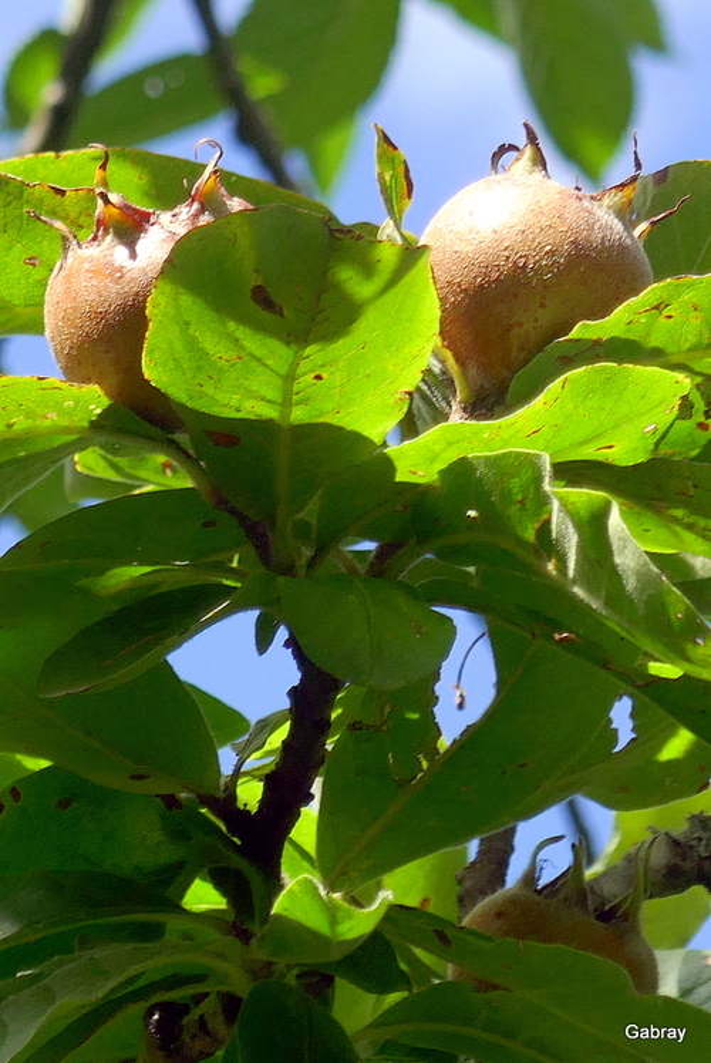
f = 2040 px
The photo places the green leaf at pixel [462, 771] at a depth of 338mm.
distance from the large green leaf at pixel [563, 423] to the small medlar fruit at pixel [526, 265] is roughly 32mm
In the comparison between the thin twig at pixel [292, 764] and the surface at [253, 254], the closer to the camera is the surface at [253, 254].
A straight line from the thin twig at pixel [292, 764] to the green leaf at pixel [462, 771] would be 35mm long.
